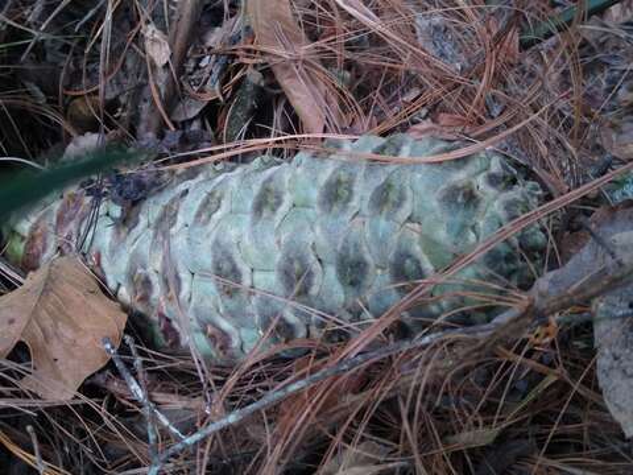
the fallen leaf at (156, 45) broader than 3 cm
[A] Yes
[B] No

[B] No

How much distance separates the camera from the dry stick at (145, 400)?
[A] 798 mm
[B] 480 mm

[B] 480 mm

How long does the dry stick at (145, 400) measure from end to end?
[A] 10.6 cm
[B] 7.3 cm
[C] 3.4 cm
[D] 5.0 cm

[D] 5.0 cm

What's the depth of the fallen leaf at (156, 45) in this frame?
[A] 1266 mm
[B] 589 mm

[B] 589 mm

